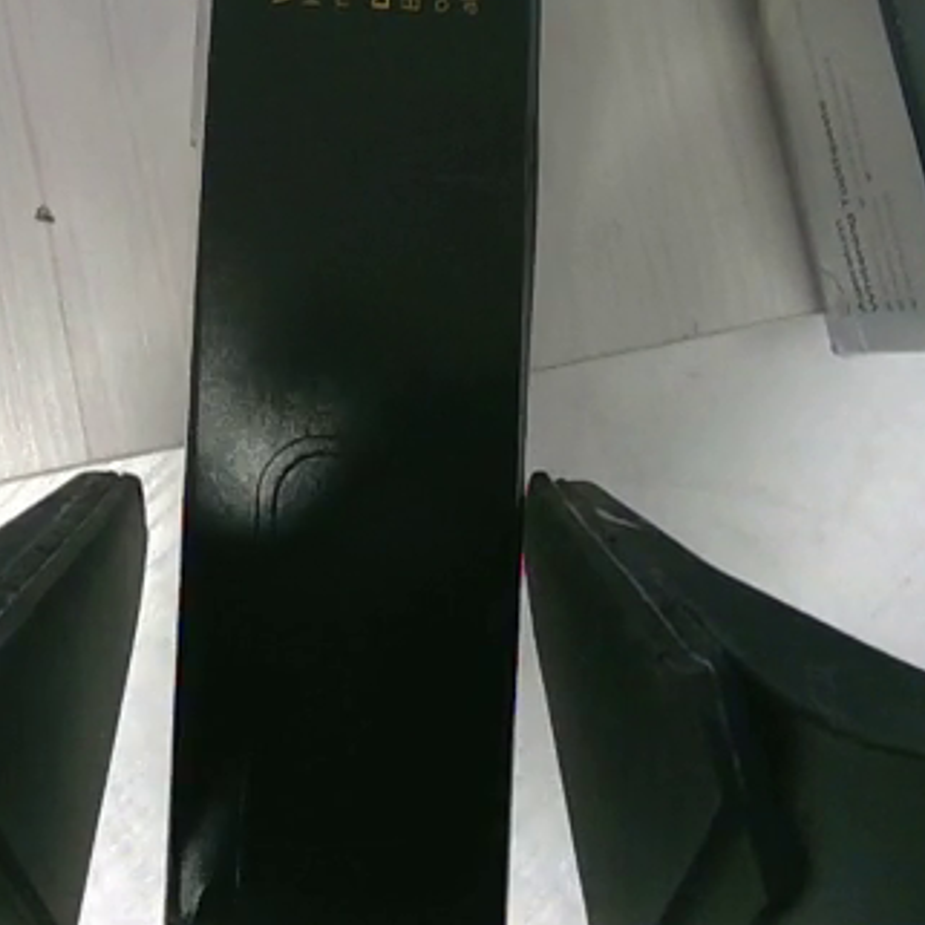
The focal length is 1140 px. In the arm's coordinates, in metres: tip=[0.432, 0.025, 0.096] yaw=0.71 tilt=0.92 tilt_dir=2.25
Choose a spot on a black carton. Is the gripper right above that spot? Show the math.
Black carton: at (350, 551)
Going straight down, the gripper lands at: (312, 438)
Gap right in the image ≈ 0.004 m
Gap up in the image ≈ -0.011 m
Image right, in the arm's axes = (cos(yaw), sin(yaw)) = (cos(0.71), sin(0.71)) = (0.758, 0.652)
Image up, in the arm's axes = (-sin(yaw), cos(yaw)) = (-0.652, 0.758)
Move = gap right · image right + gap up · image up = 0.004 · (0.758, 0.652) + (-0.011) · (-0.652, 0.758) = (0.010, -0.006) m
New position = tip + move = (0.432, 0.025) + (0.010, -0.006) = (0.442, 0.019) m
Distance to move = √(0.010² + (-0.006)²) = 0.012 m
Lined up (within 0.02 m)? 0.012 < 0.02, so yes
